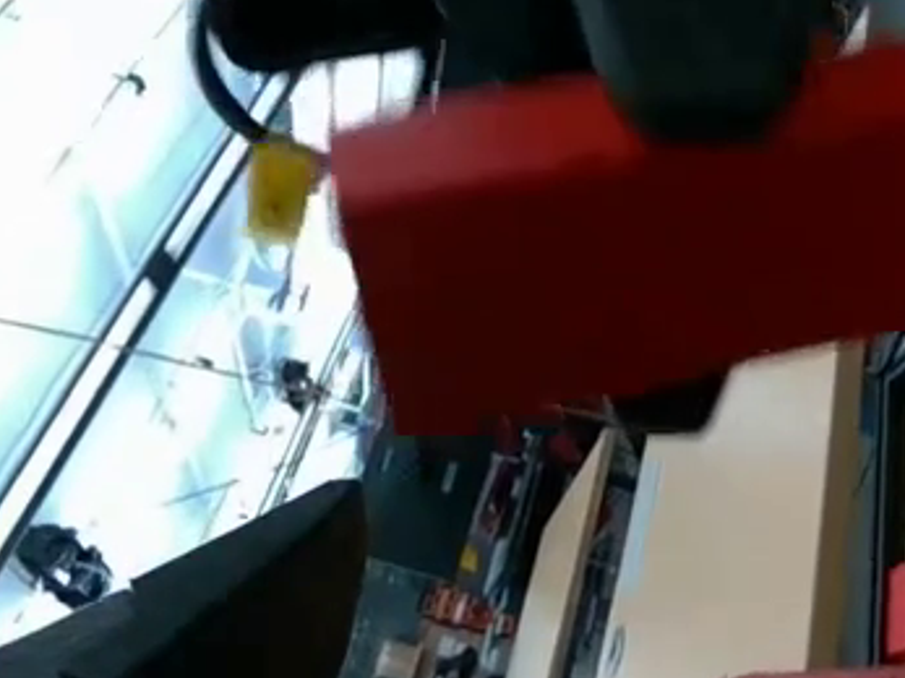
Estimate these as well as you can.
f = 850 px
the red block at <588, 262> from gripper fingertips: 4 cm
